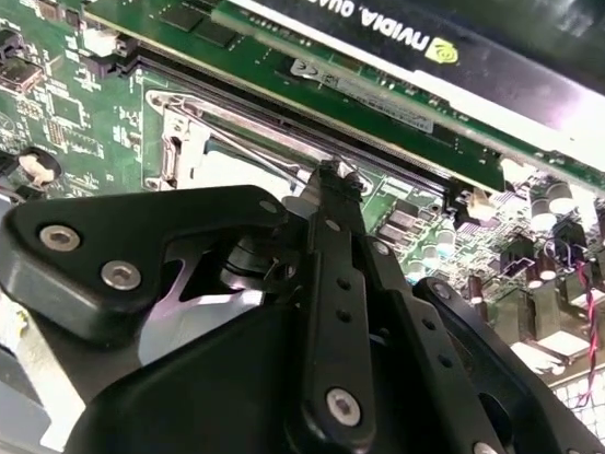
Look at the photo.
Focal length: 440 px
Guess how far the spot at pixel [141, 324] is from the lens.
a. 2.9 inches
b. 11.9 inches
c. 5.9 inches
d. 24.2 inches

a. 2.9 inches

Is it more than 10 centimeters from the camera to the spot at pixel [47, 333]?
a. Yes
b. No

b. No

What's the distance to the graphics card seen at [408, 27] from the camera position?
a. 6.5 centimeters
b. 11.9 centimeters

a. 6.5 centimeters

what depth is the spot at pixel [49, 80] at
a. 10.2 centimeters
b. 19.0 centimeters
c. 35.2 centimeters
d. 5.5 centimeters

b. 19.0 centimeters

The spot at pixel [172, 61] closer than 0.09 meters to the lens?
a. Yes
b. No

b. No

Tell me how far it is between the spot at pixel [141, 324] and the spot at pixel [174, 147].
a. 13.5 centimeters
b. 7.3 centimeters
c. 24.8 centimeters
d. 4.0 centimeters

a. 13.5 centimeters

